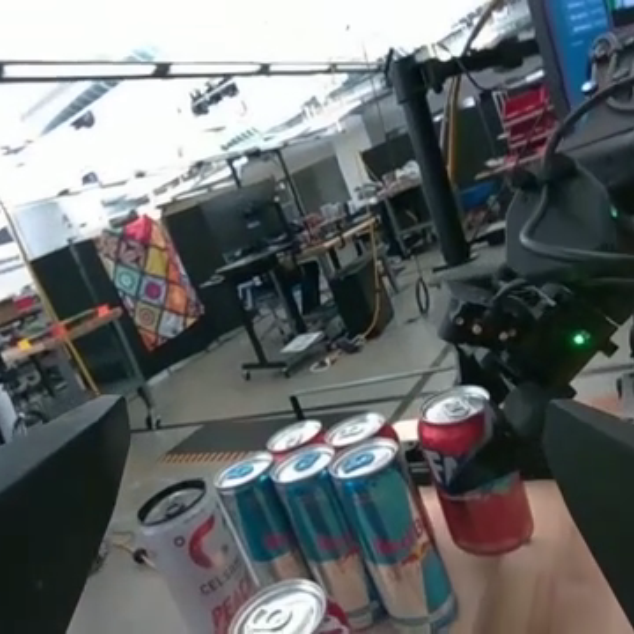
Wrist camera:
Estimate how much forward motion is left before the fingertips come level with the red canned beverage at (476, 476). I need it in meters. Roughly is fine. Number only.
0.25
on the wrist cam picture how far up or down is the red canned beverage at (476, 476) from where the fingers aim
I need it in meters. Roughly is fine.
0.19 down
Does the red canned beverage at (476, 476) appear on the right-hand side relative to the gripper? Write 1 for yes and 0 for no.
1
